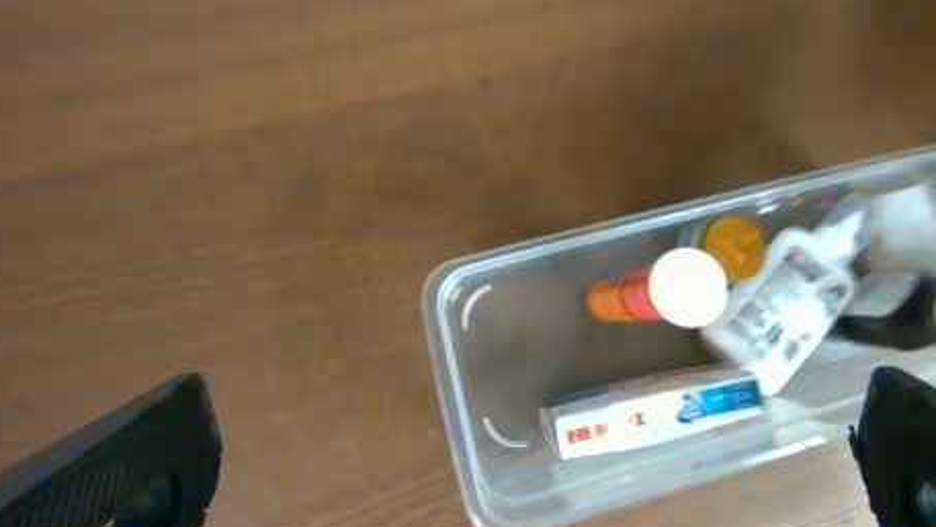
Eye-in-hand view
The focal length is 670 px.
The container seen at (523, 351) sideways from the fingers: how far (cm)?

left 1.3 cm

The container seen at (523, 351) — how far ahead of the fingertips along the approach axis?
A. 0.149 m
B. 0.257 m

B. 0.257 m

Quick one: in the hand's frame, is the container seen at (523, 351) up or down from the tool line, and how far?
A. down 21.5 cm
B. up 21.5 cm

A. down 21.5 cm

